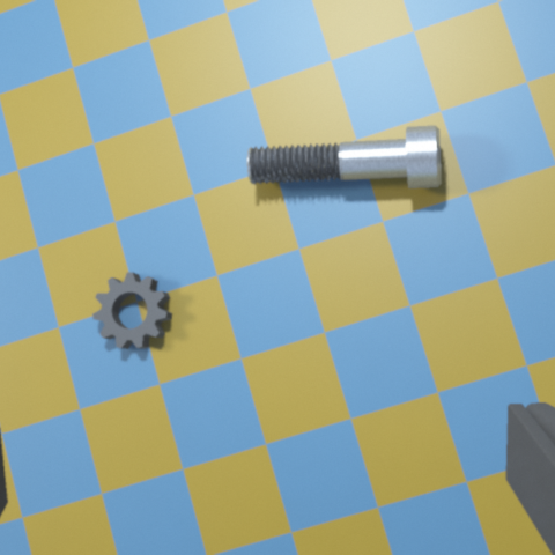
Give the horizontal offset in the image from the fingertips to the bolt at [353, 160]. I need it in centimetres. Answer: right: 4.2 centimetres
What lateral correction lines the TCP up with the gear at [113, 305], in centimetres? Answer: left: 5.8 centimetres
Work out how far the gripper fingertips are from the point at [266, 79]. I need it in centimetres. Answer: roughly 28.0 centimetres
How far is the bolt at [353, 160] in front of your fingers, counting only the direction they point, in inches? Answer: roughly 9.2 inches
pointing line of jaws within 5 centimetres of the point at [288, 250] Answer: yes
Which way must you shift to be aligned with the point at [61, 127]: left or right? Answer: left
